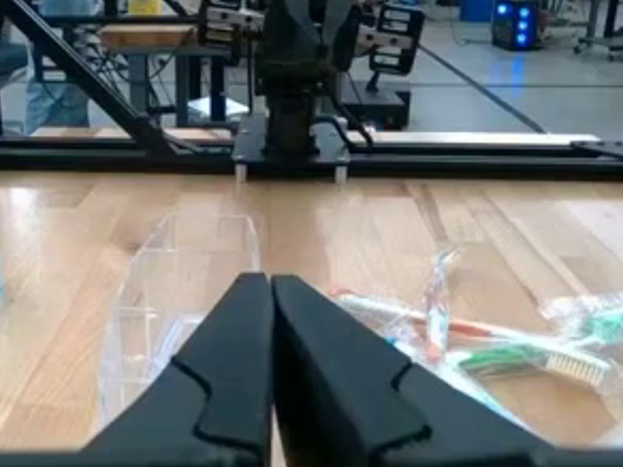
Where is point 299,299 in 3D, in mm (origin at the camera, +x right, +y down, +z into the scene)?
(-2, 9, 95)

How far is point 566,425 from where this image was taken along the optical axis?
398mm

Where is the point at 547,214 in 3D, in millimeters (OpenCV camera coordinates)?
(216, -19, 681)

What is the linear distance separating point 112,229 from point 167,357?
21.3cm

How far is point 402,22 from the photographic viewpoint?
58.8 centimetres

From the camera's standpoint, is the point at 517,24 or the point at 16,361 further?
the point at 517,24

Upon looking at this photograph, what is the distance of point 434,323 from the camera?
479mm

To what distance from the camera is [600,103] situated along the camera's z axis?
4.602 m

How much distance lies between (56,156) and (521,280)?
19.63 inches

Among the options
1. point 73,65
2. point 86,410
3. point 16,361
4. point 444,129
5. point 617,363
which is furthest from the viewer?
point 444,129

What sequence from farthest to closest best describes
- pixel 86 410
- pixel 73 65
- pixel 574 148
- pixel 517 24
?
pixel 517 24
pixel 574 148
pixel 73 65
pixel 86 410

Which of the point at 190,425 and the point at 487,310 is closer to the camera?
the point at 190,425

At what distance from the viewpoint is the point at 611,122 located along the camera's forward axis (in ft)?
13.851

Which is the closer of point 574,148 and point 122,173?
point 122,173

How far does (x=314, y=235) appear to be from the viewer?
616 mm

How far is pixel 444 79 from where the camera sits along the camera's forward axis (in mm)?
5150

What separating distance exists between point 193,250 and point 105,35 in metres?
1.510

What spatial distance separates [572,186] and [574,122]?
3706 mm

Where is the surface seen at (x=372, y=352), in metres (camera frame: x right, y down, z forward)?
(0.006, 0.013, 0.079)

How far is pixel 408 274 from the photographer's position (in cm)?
55.4

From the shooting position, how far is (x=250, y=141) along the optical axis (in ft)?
2.565

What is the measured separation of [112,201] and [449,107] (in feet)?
13.020

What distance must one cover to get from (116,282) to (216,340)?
1.510ft
